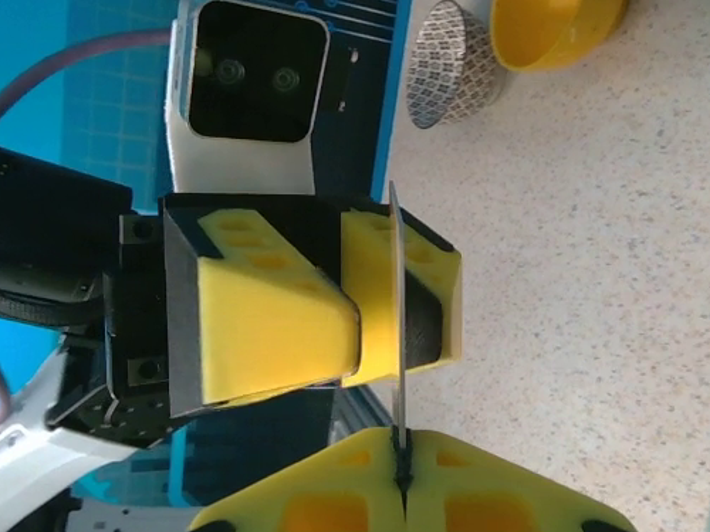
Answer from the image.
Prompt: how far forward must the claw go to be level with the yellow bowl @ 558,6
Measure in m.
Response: ~0.382 m

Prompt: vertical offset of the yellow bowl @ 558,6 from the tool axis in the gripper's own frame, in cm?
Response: up: 5.5 cm

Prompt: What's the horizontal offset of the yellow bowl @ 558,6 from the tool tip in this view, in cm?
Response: right: 11.6 cm

